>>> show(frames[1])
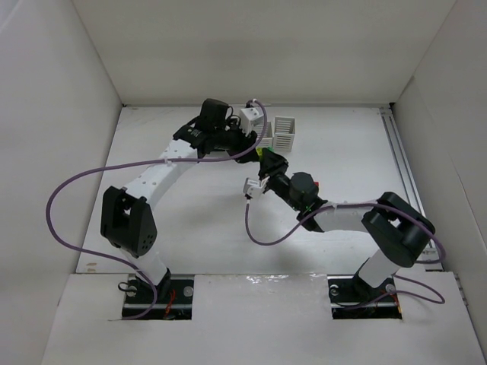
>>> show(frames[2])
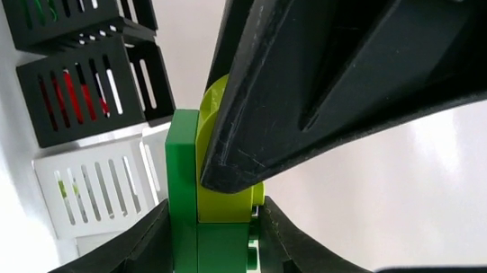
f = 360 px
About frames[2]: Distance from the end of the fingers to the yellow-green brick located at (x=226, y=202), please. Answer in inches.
0.9 inches
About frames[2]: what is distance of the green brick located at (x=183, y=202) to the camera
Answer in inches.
5.0 inches
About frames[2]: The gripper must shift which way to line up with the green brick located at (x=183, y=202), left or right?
Left
